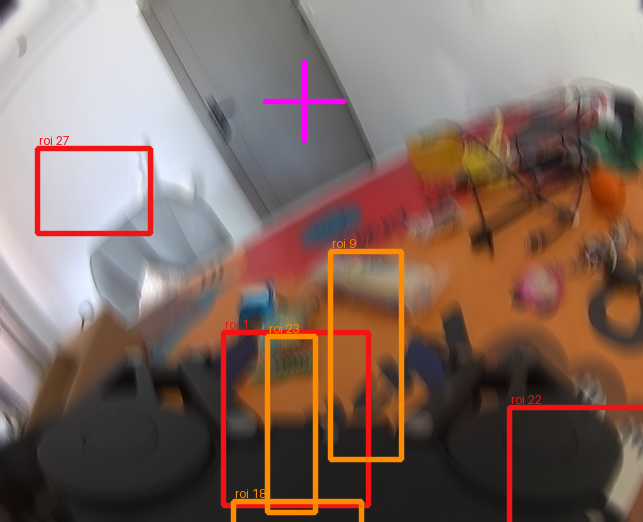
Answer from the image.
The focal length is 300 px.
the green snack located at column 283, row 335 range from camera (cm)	24.7
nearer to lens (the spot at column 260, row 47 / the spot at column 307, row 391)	spot at column 307, row 391
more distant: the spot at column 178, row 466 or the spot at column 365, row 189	spot at column 365, row 189
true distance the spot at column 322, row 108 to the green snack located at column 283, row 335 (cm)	180.4
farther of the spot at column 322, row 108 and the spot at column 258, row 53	spot at column 322, row 108
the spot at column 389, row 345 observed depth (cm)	22.0
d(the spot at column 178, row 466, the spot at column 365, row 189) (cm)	46.1
